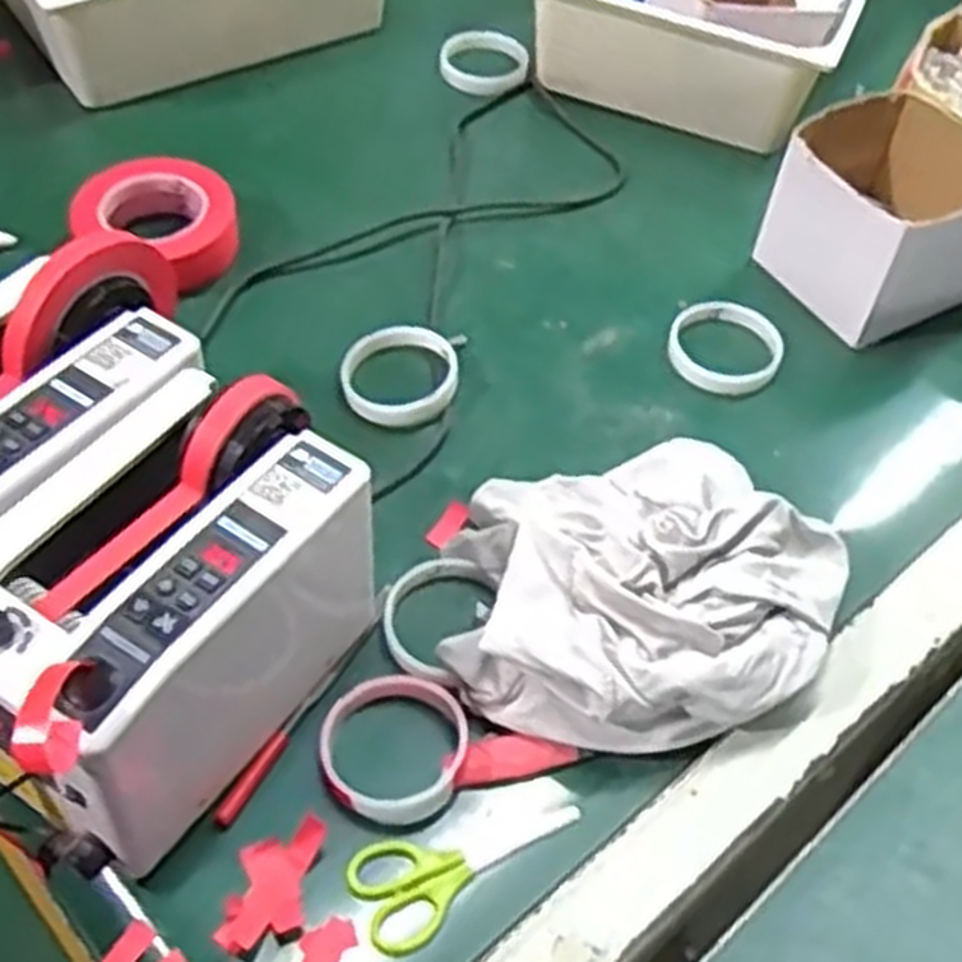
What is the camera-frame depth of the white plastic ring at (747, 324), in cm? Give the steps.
Opposite edges: (666, 348), (785, 348)
True size across the line of sight ~ 9.0 cm
Apparent size = 785 - 666 = 119 px
Focal length ~ 1170 px
Distance from the camera = focal length * true size / apparent size = 1170 * 9.0 / 119 = 88.5 cm
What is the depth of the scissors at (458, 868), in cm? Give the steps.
Opposite edges: (349, 863), (579, 818)
True size across the line of sight ~ 12.8 cm
Apparent size = sqrt((579 - 349)**2 + (863 - 818)**2) = 234 px
Distance from the camera = focal length * true size / apparent size = 1170 * 12.8 / 234 = 64.0 cm
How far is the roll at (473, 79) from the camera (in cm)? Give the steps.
Opposite edges: (437, 62), (530, 62)
True size across the line of sight ~ 8.9 cm
Apparent size = 530 - 437 = 93 px
Distance from the camera = focal length * true size / apparent size = 1170 * 8.9 / 93 = 112.0 cm
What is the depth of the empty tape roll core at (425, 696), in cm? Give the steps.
Opposite edges: (393, 674), (393, 827)
True size across the line of sight ~ 8.7 cm
Apparent size = 827 - 674 = 153 px
Distance from the camera = focal length * true size / apparent size = 1170 * 8.7 / 153 = 66.5 cm
